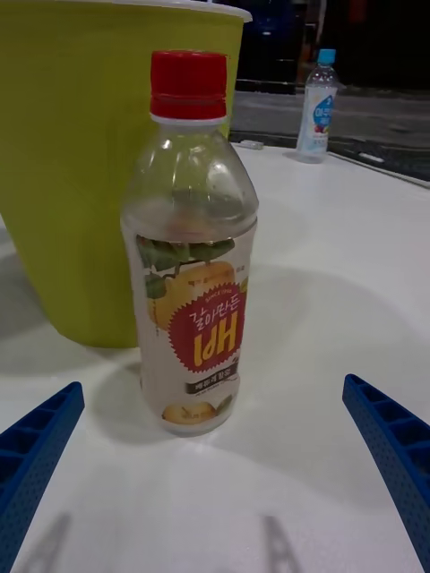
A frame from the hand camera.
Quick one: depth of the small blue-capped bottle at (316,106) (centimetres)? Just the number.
68.1
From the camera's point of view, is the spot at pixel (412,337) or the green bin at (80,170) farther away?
spot at pixel (412,337)
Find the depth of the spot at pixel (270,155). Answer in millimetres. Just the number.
803
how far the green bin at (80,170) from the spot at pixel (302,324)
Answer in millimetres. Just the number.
225
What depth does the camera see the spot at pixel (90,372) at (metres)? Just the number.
0.270
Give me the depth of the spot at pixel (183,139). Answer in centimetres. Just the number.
14.2
